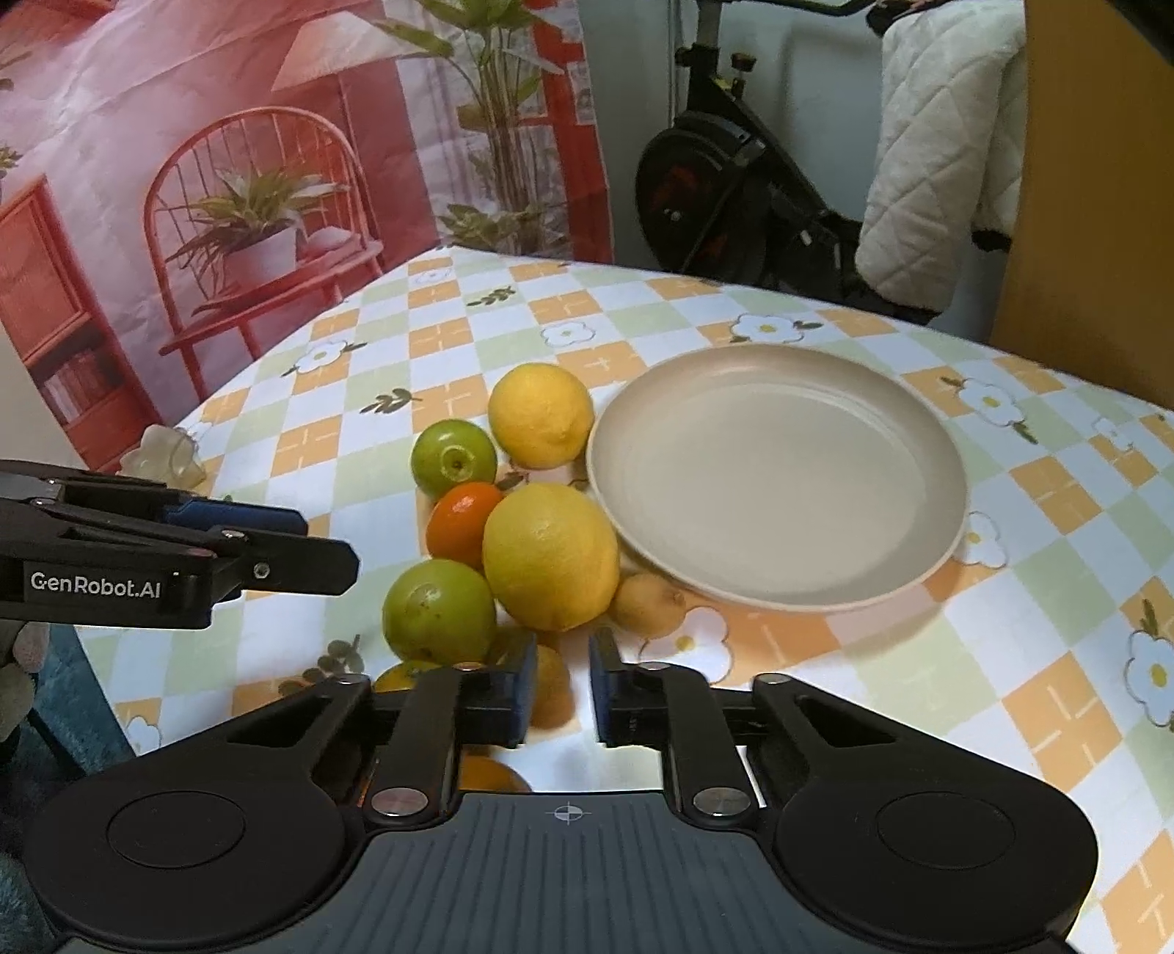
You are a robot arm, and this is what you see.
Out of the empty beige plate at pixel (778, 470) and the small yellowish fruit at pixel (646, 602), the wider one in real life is the empty beige plate.
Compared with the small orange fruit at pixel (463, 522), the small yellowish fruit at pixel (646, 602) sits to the right in the photo.
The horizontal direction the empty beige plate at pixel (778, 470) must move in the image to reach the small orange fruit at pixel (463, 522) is left.
